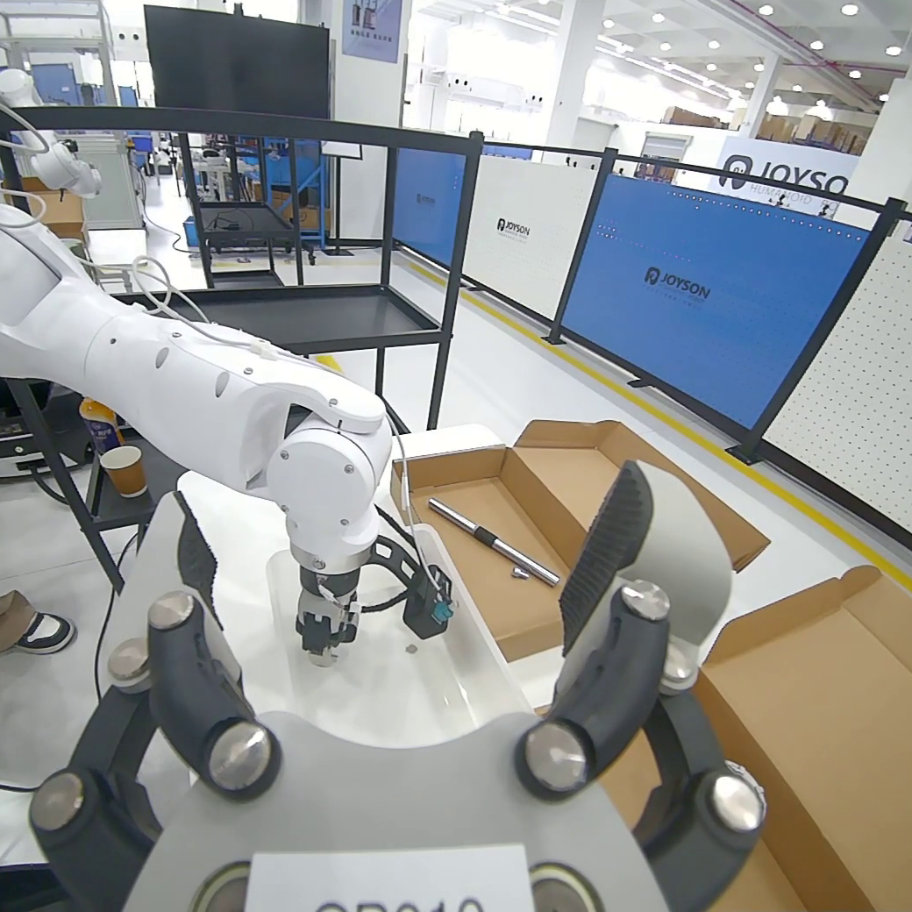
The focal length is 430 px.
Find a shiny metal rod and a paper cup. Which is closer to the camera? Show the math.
Shiny metal rod: pixel (439, 508), depth: about 63.2 cm
Paper cup: pixel (124, 463), depth: about 77.4 cm
Comparison: 63.2 < 77.4
Closer to the camera: shiny metal rod
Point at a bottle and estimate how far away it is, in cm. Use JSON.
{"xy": [100, 421], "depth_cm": 79.5}
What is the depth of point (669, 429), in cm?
190.0
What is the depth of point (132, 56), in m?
2.88
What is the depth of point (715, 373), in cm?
184.4
